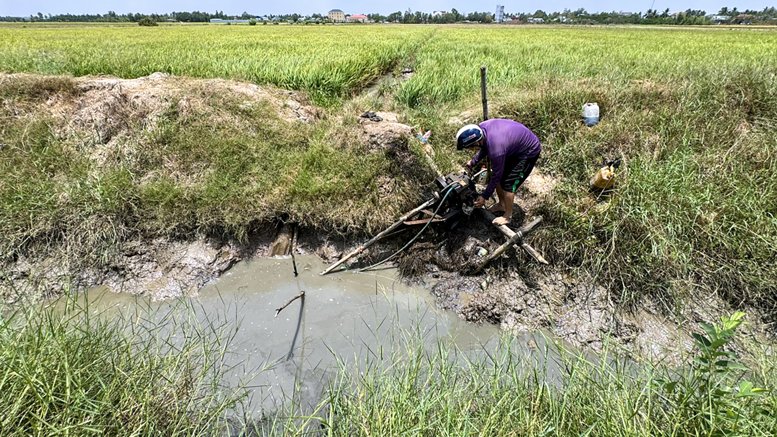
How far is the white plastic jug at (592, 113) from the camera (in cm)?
459.4
